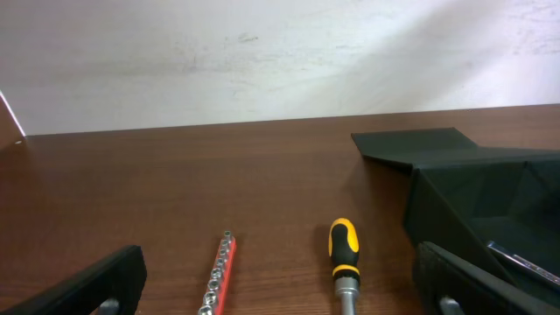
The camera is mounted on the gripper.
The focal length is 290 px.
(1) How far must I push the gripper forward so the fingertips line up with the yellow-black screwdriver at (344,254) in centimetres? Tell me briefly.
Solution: 13.4 cm from the fingertips.
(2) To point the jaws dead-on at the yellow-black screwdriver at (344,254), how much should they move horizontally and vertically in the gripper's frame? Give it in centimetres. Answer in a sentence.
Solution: Move the gripper 6.2 cm to the right and 13.1 cm down.
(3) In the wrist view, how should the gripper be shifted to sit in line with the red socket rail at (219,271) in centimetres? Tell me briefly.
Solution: Move 5.8 cm to the left and 14.2 cm down.
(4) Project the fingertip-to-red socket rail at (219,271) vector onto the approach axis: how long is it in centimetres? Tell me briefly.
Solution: 12.3 cm more.
